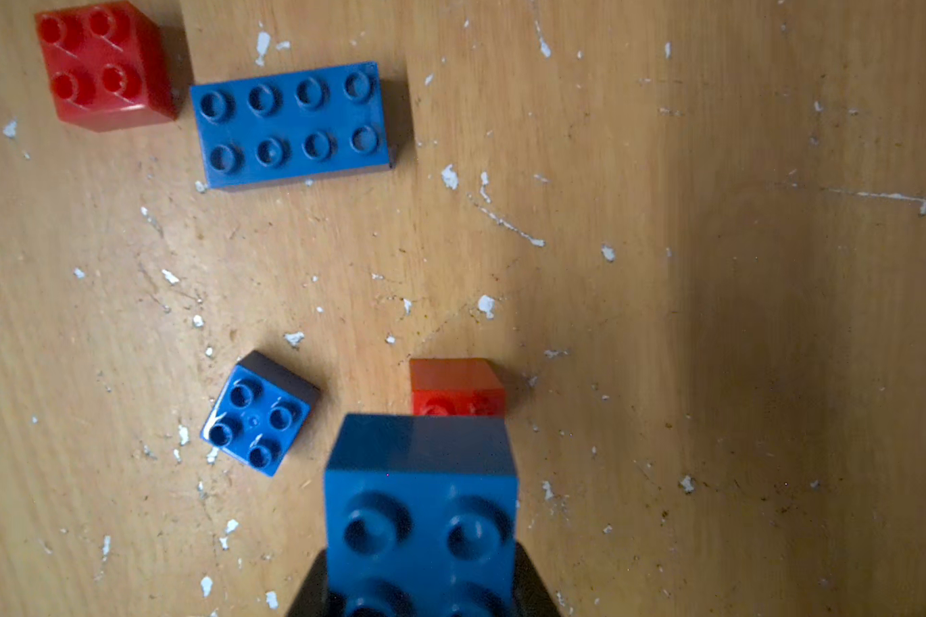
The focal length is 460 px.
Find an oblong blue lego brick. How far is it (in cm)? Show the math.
Pixel: (420, 515)
Opposite edges: (327, 568), (514, 568)
Apparent size = 514 - 327 = 187 px
True size ≈ 3.1 cm
Depth = focal length * true size / apparent size = 460 * 3.1 / 187 = 7.6 cm
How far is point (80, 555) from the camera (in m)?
0.199
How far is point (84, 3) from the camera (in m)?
0.164
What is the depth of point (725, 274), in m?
0.185
